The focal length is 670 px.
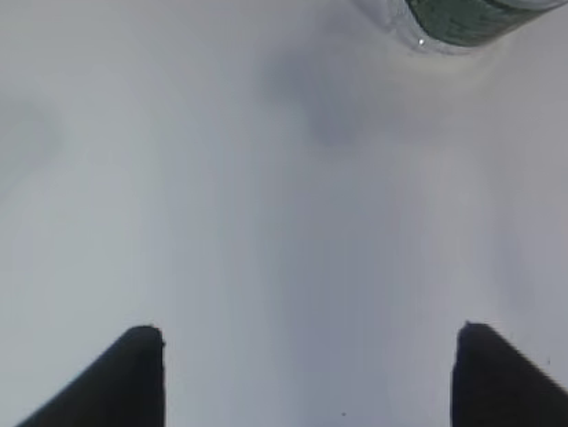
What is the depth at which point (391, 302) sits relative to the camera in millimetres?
302

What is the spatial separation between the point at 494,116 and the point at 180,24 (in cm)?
14.6

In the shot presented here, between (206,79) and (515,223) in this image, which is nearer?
(206,79)

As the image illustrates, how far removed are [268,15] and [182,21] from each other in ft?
0.122

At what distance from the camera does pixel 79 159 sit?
0.920 feet

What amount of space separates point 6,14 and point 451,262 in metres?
0.216

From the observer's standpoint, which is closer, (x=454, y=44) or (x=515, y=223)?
(x=454, y=44)

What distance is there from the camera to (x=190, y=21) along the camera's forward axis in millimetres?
286

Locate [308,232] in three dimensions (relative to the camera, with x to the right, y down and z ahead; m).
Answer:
(0.011, 0.008, 0.295)

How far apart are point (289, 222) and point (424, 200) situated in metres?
0.062

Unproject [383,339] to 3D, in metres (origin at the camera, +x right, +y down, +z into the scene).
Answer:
(0.044, 0.056, 0.301)

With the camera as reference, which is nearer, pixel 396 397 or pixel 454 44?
pixel 454 44

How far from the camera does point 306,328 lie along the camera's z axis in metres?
0.296

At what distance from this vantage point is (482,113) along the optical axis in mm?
307

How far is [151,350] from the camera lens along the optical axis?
108mm

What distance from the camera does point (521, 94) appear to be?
0.310 meters

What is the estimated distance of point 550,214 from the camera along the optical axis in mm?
313

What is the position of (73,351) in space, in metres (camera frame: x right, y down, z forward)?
(-0.086, 0.056, 0.281)

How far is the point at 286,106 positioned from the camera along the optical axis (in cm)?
29.3

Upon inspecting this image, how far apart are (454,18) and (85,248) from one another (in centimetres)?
17.2

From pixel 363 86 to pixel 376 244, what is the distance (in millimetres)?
71
